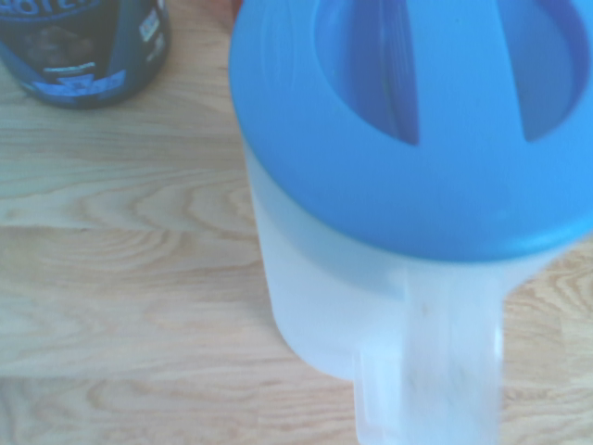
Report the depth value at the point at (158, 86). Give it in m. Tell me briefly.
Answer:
Along the camera's viewing axis, the point at (158, 86) is 0.445 m out.
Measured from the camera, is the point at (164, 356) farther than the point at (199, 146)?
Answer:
Nope.
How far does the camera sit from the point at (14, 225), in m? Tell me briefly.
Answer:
Along the camera's viewing axis, the point at (14, 225) is 0.395 m out.
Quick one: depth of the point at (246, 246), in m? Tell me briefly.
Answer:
From the viewpoint of this photo, the point at (246, 246) is 0.393 m away.
